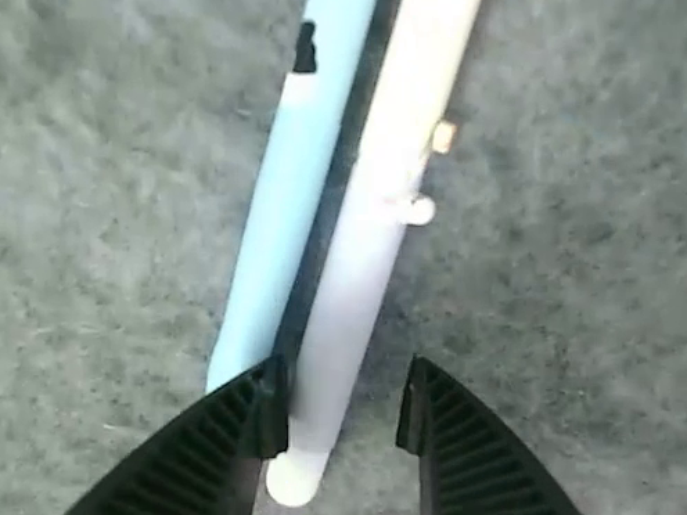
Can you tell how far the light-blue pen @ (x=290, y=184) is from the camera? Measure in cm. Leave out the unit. 11.0
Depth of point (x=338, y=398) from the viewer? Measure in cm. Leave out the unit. 12.3
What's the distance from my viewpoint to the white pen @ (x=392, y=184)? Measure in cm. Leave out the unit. 11.0
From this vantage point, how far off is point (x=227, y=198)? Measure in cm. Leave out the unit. 11.6
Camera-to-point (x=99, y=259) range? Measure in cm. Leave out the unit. 11.9
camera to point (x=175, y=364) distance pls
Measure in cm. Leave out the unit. 12.6
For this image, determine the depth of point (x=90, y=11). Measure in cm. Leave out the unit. 10.7
